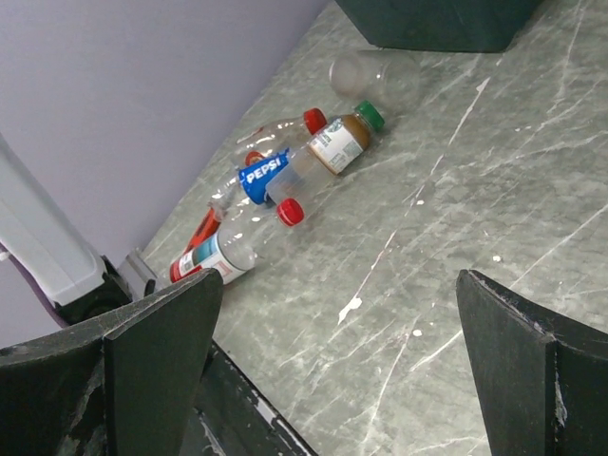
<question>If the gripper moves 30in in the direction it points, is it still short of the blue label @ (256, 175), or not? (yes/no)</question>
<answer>No</answer>
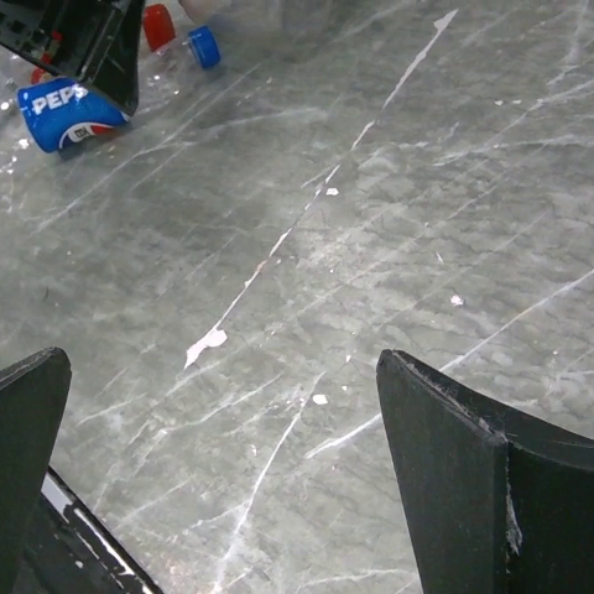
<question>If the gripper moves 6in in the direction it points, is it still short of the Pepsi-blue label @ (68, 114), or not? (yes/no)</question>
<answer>Yes</answer>
